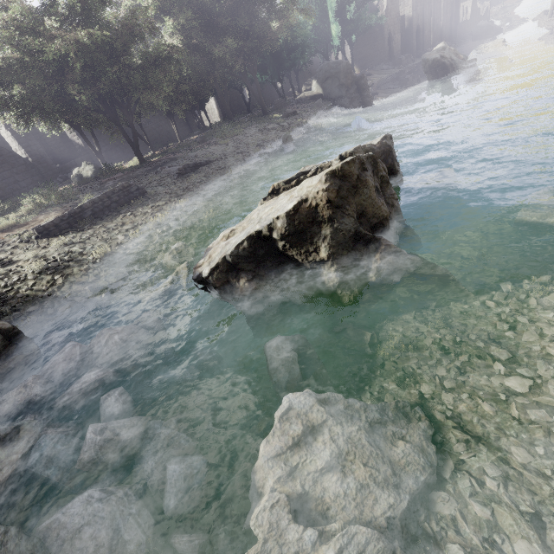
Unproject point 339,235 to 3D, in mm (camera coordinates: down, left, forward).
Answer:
(-606, -906, 4000)

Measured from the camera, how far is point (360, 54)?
47531mm

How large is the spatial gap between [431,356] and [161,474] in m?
3.85

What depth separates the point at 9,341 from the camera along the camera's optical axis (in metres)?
4.94

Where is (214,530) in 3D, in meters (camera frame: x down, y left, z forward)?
(2.74, 0.68, 2.99)

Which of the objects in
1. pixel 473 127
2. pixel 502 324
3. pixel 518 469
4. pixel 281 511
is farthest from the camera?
pixel 473 127

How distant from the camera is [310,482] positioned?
8.82 ft

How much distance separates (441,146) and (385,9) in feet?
160

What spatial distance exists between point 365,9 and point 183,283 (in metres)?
43.8

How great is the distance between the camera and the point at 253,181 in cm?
1155

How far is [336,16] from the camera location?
3334 centimetres

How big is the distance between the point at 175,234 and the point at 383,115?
17465 millimetres

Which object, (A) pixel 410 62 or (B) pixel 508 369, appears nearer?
(B) pixel 508 369

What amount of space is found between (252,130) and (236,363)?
62.7ft

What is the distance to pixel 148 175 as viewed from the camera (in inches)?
535

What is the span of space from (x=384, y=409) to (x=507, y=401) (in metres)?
1.40

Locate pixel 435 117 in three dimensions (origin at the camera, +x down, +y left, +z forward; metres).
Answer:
(-8.97, -8.92, 15.56)

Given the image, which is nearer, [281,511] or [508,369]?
[281,511]

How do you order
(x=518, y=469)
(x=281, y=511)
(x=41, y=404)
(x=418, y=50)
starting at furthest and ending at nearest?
(x=418, y=50)
(x=41, y=404)
(x=518, y=469)
(x=281, y=511)

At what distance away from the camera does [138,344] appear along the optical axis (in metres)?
4.71

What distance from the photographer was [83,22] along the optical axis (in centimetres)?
1230

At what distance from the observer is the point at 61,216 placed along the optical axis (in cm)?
922

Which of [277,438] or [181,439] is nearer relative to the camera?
[277,438]
